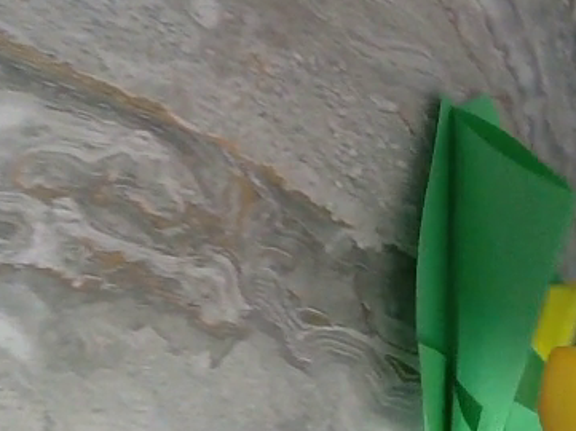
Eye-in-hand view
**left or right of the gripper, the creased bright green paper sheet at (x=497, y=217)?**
Right

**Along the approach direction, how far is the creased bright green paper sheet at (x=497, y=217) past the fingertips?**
126 mm

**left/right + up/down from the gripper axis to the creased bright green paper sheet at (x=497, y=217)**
95 mm to the right; 47 mm down

